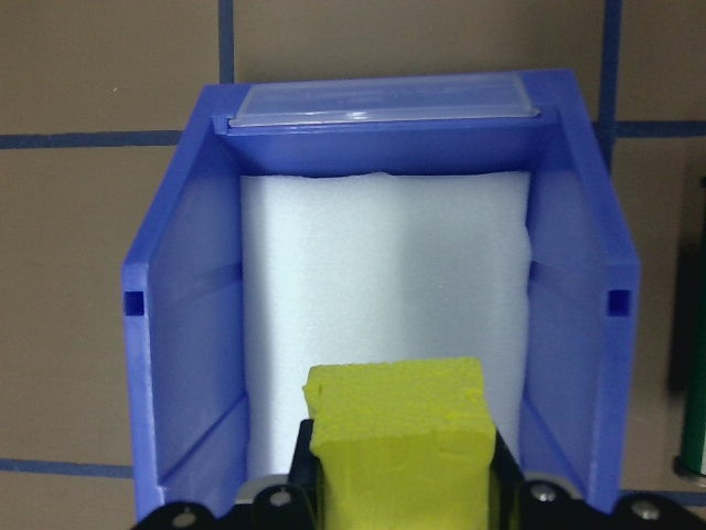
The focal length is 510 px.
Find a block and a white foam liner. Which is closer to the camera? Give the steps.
Block: pixel (400, 440), depth ~ 13.5 cm
White foam liner: pixel (386, 310), depth ~ 31.1 cm
Depths: 13.5 < 31.1
Answer: block
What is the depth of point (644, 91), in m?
0.307
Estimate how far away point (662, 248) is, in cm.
31.6
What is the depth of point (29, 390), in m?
0.375
